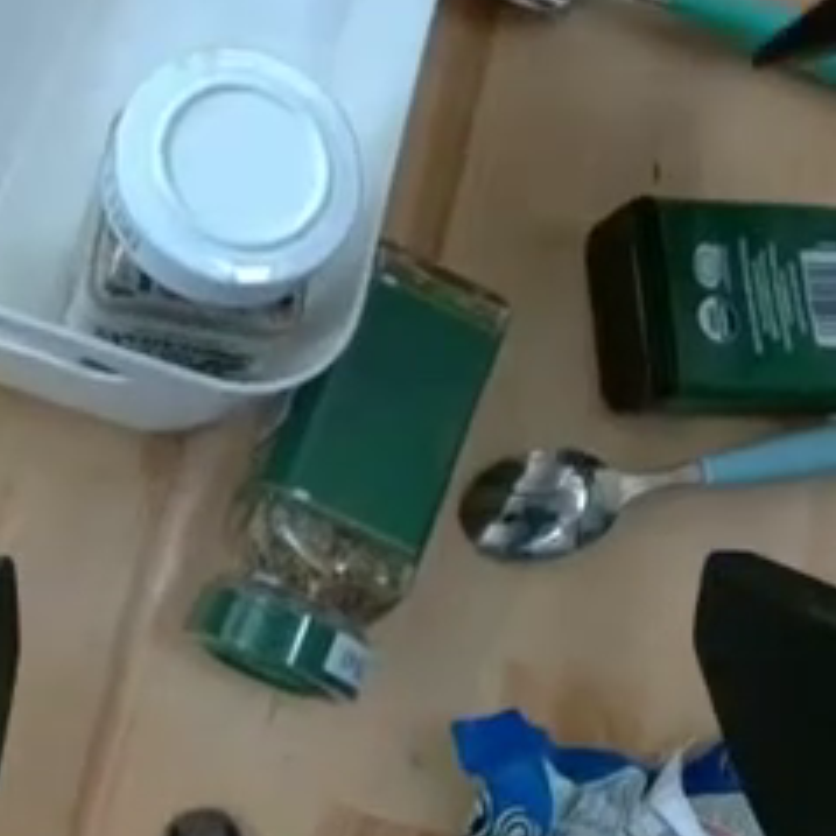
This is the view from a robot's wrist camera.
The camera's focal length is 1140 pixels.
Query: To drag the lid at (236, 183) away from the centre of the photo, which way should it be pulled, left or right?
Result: left
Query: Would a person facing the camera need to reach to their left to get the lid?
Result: no
